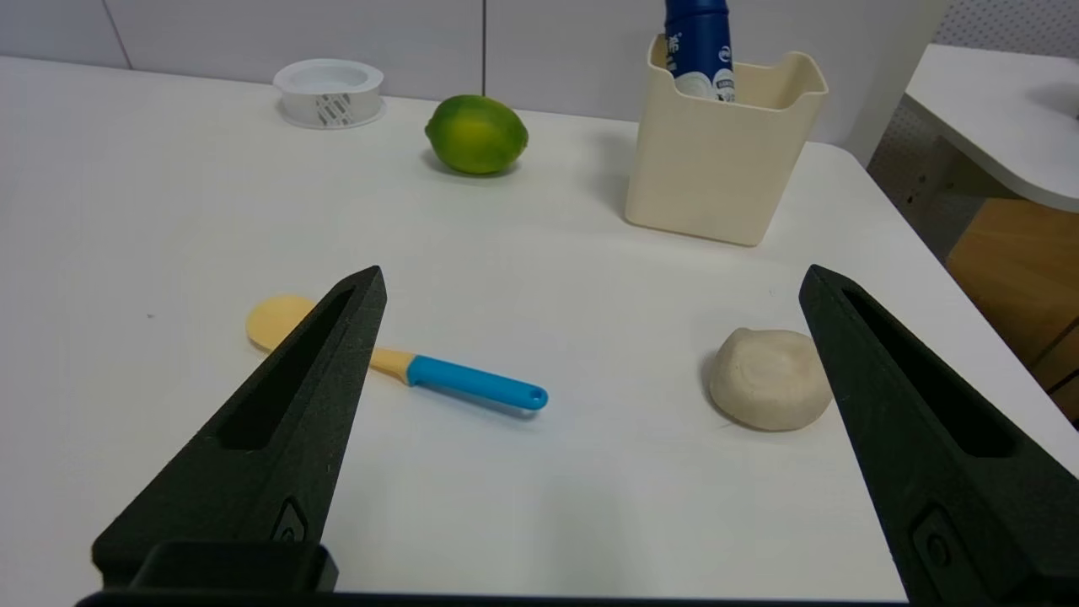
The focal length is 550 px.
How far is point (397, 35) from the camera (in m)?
0.572
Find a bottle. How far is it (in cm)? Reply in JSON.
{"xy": [698, 28], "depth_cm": 38.4}
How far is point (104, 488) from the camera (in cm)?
24.4
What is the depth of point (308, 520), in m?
0.080
